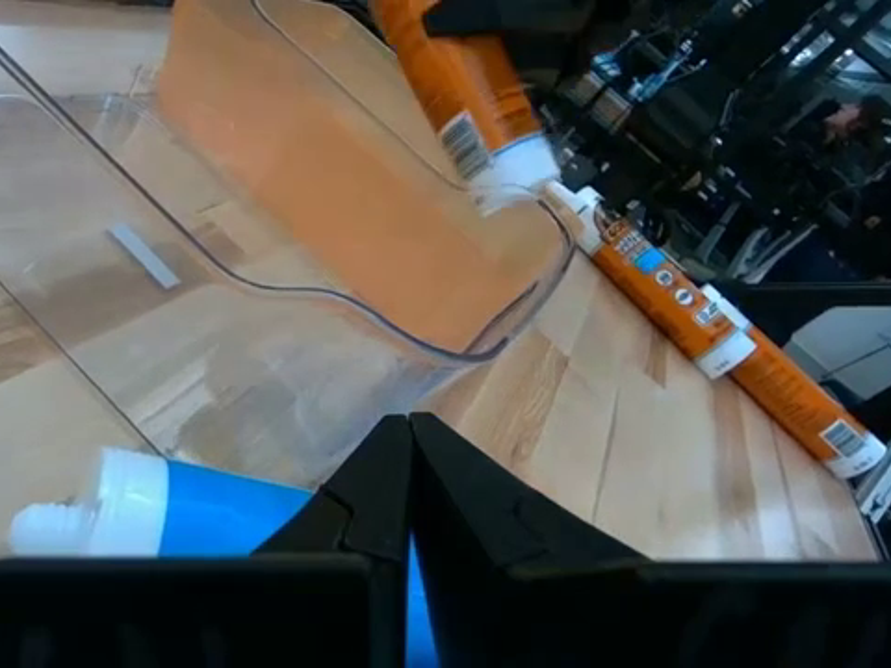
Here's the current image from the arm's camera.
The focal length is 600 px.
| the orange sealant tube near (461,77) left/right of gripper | right |
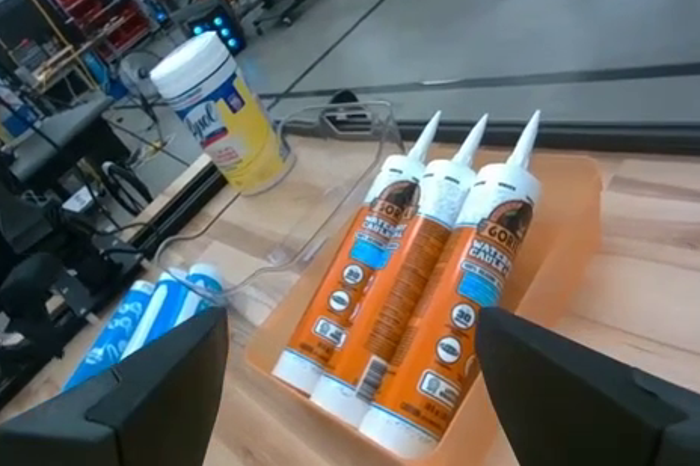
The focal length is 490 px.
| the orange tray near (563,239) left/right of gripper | right |
